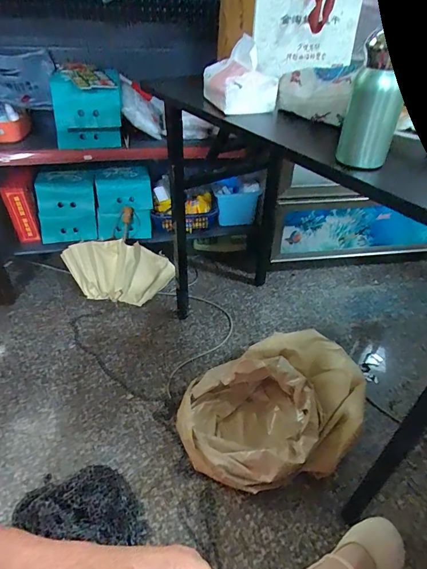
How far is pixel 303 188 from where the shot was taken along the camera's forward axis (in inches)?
47.84

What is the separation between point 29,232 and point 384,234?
139.2cm

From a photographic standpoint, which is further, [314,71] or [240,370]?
[240,370]

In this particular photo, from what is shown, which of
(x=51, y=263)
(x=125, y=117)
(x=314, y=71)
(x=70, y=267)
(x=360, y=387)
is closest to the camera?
(x=314, y=71)

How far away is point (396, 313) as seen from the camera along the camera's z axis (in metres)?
1.335

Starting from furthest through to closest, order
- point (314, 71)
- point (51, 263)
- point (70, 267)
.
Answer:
point (51, 263)
point (70, 267)
point (314, 71)

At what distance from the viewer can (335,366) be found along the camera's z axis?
0.965m

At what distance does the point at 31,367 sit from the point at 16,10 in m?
1.123

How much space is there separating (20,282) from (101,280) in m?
0.451

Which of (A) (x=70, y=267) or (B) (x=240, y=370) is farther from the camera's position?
(A) (x=70, y=267)

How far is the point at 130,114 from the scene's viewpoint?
1139 mm

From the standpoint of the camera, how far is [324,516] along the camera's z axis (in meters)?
0.801

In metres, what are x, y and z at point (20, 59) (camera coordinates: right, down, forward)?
(-0.632, -0.737, 1.161)

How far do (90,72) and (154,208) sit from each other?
49.2 centimetres

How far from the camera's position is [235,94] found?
561 mm

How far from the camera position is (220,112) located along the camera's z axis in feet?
1.969

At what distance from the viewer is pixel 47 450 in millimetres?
906

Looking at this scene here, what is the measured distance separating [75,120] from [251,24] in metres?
0.693

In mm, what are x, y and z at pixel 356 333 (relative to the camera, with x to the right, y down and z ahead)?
(503, 172, 1240)

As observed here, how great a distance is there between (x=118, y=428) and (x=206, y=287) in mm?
639

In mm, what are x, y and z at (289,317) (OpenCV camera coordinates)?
(275, 121, 1282)

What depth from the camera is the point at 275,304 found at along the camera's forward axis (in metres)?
1.343

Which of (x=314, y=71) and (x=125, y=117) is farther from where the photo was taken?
(x=125, y=117)
